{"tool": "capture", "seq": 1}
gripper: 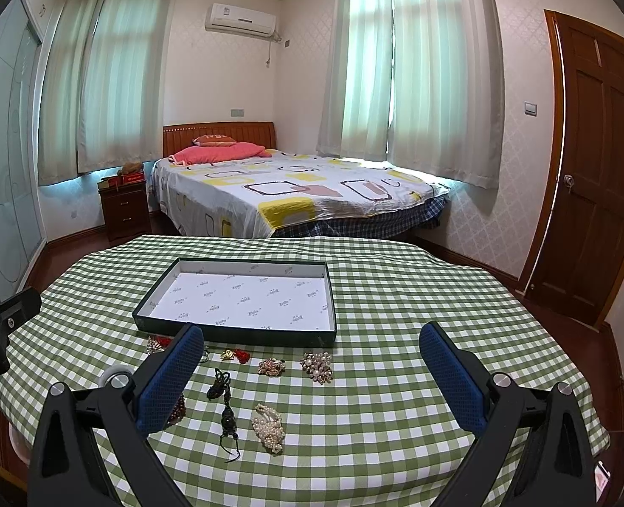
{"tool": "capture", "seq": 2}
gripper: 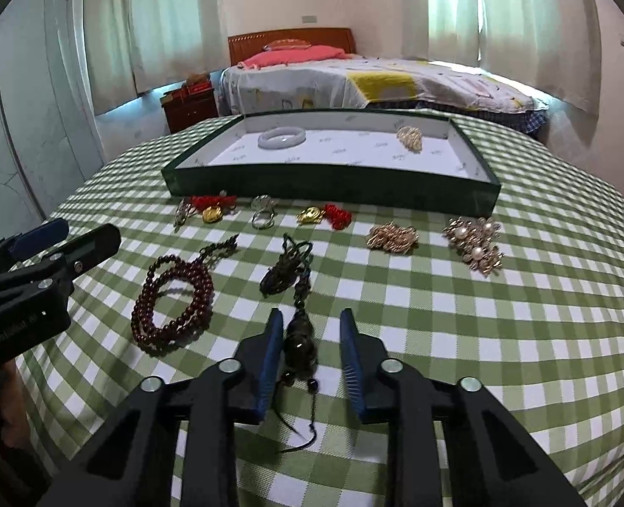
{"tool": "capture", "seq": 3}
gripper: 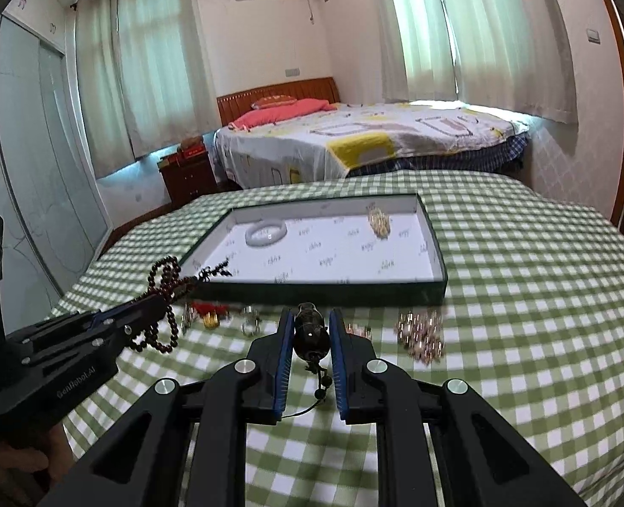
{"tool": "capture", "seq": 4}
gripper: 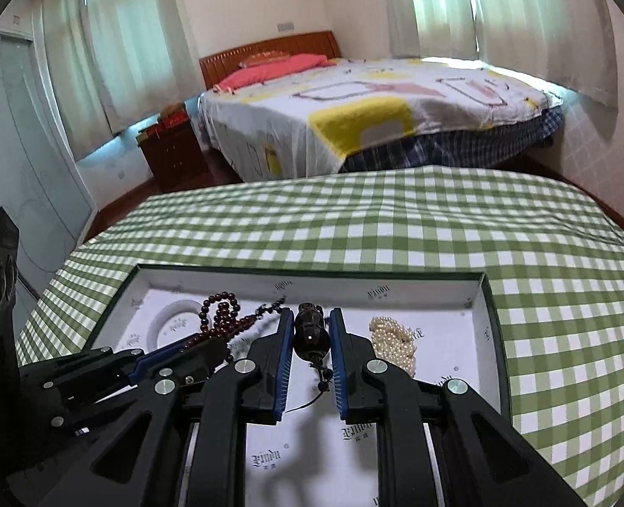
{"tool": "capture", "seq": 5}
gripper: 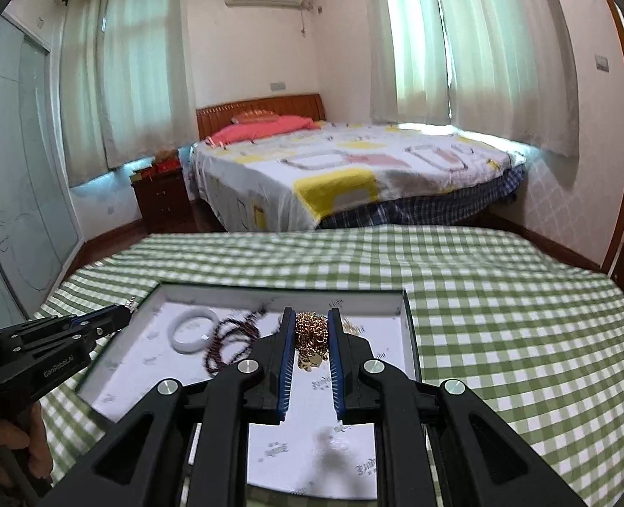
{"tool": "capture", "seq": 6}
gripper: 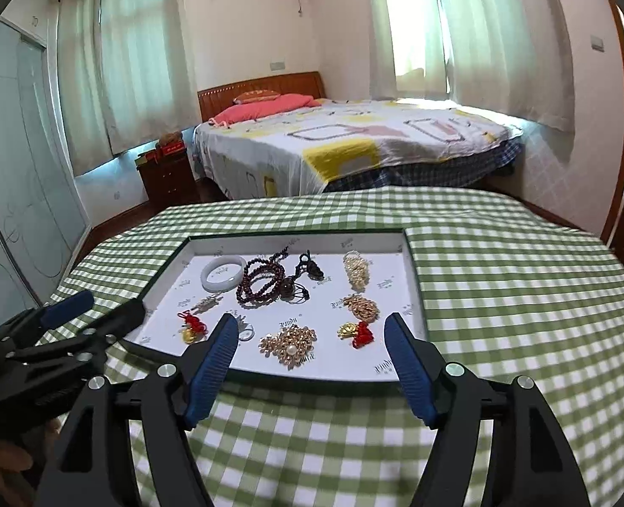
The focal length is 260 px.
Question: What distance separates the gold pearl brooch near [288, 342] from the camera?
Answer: The camera's distance to the gold pearl brooch near [288, 342] comes out to 246 millimeters.

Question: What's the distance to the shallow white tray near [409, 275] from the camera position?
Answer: From the lens, the shallow white tray near [409, 275] is about 284 millimeters away.

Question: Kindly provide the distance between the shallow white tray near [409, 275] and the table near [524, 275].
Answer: The segment joining the shallow white tray near [409, 275] and the table near [524, 275] has a length of 173 millimeters.

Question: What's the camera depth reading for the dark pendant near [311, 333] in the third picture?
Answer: Along the camera's viewing axis, the dark pendant near [311, 333] in the third picture is 111 millimeters out.

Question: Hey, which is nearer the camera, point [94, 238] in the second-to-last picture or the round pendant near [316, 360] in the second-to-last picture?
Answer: Looking at point [94, 238] in the second-to-last picture and the round pendant near [316, 360] in the second-to-last picture, what sits nearer the lens is the round pendant near [316, 360] in the second-to-last picture.

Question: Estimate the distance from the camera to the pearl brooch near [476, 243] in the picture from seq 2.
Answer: The pearl brooch near [476, 243] in the picture from seq 2 lies at roughly 156 millimeters from the camera.

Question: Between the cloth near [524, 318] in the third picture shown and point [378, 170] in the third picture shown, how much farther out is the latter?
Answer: The camera's distance to point [378, 170] in the third picture shown is greater than its distance to the cloth near [524, 318] in the third picture shown by 538 millimeters.

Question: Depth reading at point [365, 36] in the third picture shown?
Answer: From the lens, point [365, 36] in the third picture shown is about 1836 millimeters away.

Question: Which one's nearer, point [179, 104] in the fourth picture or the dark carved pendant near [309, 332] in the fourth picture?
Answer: Of point [179, 104] in the fourth picture and the dark carved pendant near [309, 332] in the fourth picture, the camera is closer to the dark carved pendant near [309, 332] in the fourth picture.

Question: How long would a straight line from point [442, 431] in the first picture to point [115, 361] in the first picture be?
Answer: Straight-line distance, point [442, 431] in the first picture to point [115, 361] in the first picture: 462 millimeters.

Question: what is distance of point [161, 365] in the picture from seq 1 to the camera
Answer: Looking through the camera, point [161, 365] in the picture from seq 1 is about 74 millimeters away.

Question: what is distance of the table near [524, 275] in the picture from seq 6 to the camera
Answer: The table near [524, 275] in the picture from seq 6 has a depth from the camera of 264 millimeters.

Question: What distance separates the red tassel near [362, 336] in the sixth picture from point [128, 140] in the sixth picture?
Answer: The straight-line distance between the red tassel near [362, 336] in the sixth picture and point [128, 140] in the sixth picture is 2501 millimeters.

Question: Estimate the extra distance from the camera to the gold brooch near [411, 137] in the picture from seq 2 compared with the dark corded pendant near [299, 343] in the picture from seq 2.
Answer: The extra depth of the gold brooch near [411, 137] in the picture from seq 2 over the dark corded pendant near [299, 343] in the picture from seq 2 is 171 millimeters.

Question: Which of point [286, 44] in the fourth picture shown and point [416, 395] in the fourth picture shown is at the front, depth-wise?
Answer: Checking point [286, 44] in the fourth picture shown against point [416, 395] in the fourth picture shown, the one with less depth is point [416, 395] in the fourth picture shown.

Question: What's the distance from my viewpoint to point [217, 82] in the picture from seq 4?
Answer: Measured from the camera, point [217, 82] in the picture from seq 4 is 1811 millimeters away.

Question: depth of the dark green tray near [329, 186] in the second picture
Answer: The dark green tray near [329, 186] in the second picture sits 211 millimeters from the camera.

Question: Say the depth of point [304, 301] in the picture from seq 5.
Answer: The estimated depth of point [304, 301] in the picture from seq 5 from the camera is 296 millimeters.

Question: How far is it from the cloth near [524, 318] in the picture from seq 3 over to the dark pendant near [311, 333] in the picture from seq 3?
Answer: The distance from the cloth near [524, 318] in the picture from seq 3 to the dark pendant near [311, 333] in the picture from seq 3 is 228 millimeters.

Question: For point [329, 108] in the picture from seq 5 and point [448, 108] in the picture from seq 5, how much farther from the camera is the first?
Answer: Along the optical axis, point [329, 108] in the picture from seq 5 is offset behind point [448, 108] in the picture from seq 5 by 1143 millimeters.

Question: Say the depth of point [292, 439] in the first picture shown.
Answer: Point [292, 439] in the first picture shown has a depth from the camera of 234 millimeters.

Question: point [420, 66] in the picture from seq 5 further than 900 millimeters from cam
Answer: yes

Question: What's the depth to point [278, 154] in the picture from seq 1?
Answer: Looking through the camera, point [278, 154] in the picture from seq 1 is about 2562 millimeters away.

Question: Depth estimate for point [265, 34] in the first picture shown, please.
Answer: From where the picture was taken, point [265, 34] in the first picture shown is about 2263 millimeters away.

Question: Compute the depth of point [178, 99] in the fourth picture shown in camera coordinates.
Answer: The camera sees point [178, 99] in the fourth picture shown at a depth of 1724 millimeters.

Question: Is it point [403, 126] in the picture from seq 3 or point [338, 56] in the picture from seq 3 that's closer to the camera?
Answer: Comparing point [403, 126] in the picture from seq 3 with point [338, 56] in the picture from seq 3, the nearer to the camera is point [403, 126] in the picture from seq 3.

